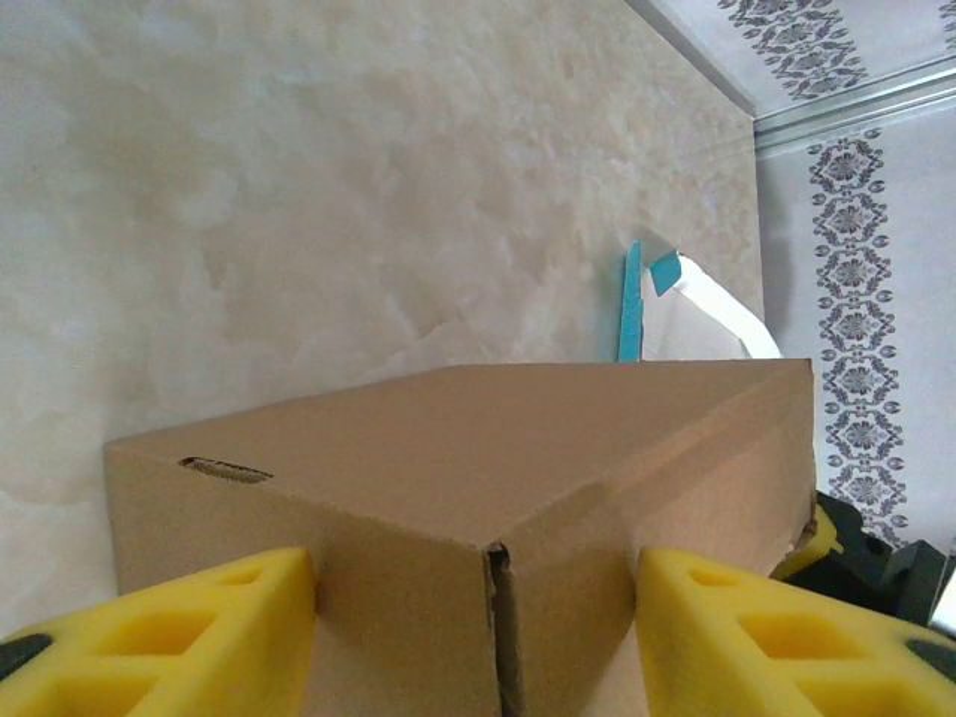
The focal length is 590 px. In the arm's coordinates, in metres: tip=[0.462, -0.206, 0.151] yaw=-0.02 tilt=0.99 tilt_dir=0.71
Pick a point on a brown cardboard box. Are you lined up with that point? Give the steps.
Brown cardboard box: at (475, 507)
Going straight down, the gripper lands at: (473, 577)
Gap right in the picture ≈ -0.008 m
Gap up in the picture ≈ 0.012 m
Picture right, in the arm's axes = (cos(yaw), sin(yaw)) = (cos(-0.02), sin(-0.02)) = (1.000, -0.020)
Picture up, in the arm's axes = (-sin(yaw), cos(yaw)) = (0.020, 1.000)
Move = gap right × picture right + gap up × picture up = -0.008 × (1.000, -0.020) + 0.012 × (0.020, 1.000) = (-0.008, 0.012) m
Target = tip + move = (0.462, -0.206) + (-0.008, 0.012) = (0.454, -0.194) m
Length of the move = √((-0.008)² + 0.012²) = 0.014 m
Lined up (within 0.02 m)? 0.014 < 0.02, so yes
